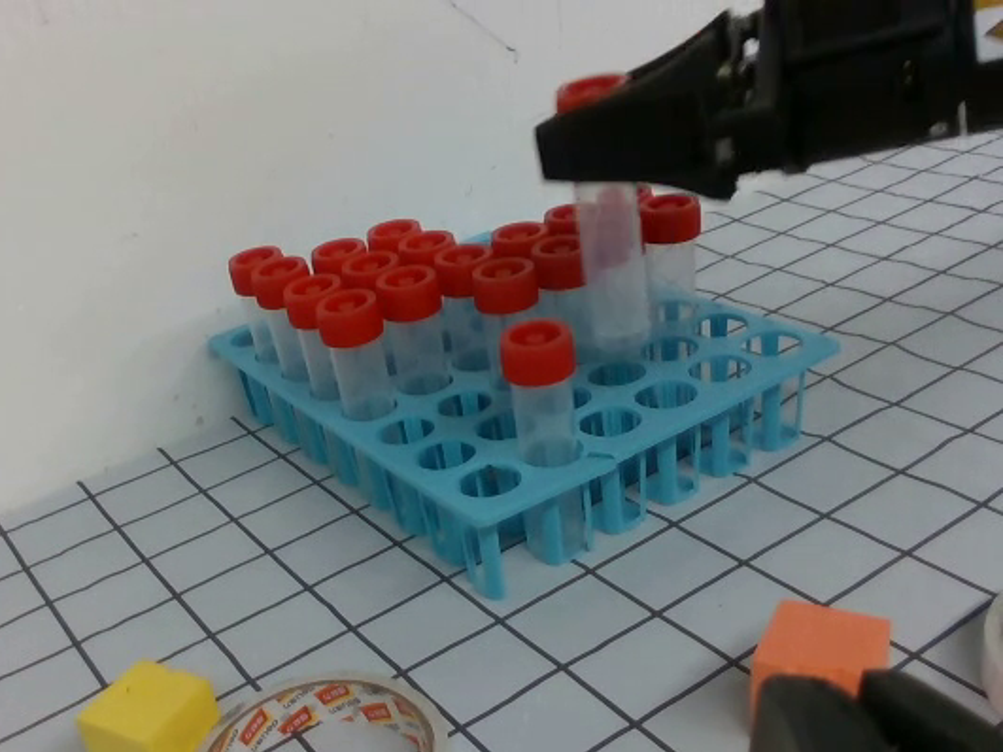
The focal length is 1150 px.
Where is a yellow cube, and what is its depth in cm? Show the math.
Pixel: (144, 728)
Opposite edges: (91, 703), (193, 751)
Span in the image = √((193 − 91)² + (751 − 703)²) = 113 px
Physical span ≈ 4.1 cm
Distance from the camera = focal length × physical span ÷ span in the image = 1150 × 4.1 ÷ 113 = 41.7 cm
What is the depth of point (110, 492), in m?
0.63
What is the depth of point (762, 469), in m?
0.54
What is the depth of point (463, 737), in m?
0.41
